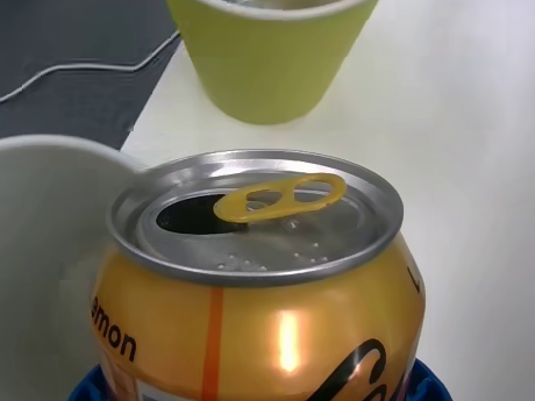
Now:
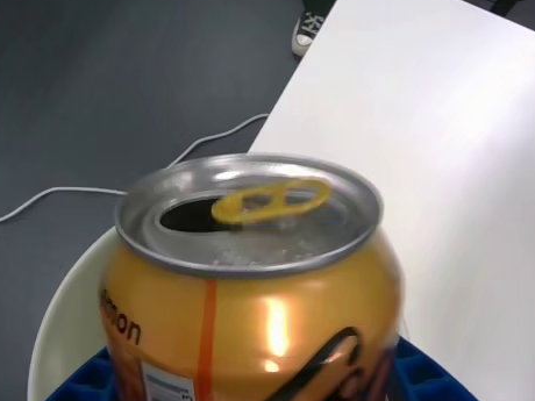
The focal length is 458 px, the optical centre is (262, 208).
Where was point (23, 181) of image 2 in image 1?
[24, 64]
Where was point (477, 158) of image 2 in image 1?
out of view
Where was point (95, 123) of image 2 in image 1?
[90, 6]
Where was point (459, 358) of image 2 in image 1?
[456, 58]
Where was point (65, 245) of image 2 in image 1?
[71, 120]
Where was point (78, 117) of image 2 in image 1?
[72, 1]
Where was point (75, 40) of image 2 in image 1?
out of view
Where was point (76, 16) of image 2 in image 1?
out of view
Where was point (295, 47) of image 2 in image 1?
out of view
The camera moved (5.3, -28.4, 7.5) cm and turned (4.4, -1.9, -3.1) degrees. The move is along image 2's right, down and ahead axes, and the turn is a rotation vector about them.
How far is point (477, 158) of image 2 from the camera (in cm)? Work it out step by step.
Same point in image 1: out of view, so can't triangulate
Depth ≈ 54.9 cm
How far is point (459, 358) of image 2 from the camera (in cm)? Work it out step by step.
Same point in image 1: (456, 58)
Lens distortion: small
Corrected for the turn = (456, 58) rotated by (-4.4, 1.9, 3.1) degrees = (477, 105)
Disparity in y = 105 − 358 = -253 px
Pixels from centre = 105 − 208 = -103 px
Depth = (focal length × move down − pixels from centre × move ahead) ÷ disparity = (458 × (-28.4) − (-103) × 7.5) ÷ (-253) = (-13007.2 − (-772.5)) ÷ (-253) = -12234.7 ÷ (-253) = 48.4 cm
